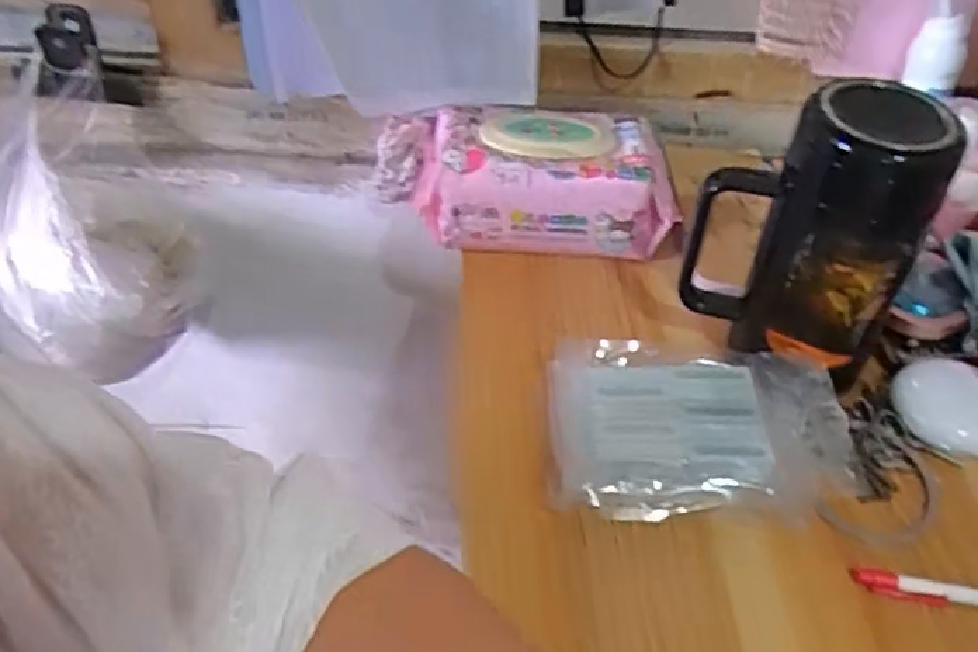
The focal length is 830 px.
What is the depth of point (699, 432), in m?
0.48
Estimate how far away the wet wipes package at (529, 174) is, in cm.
63.9
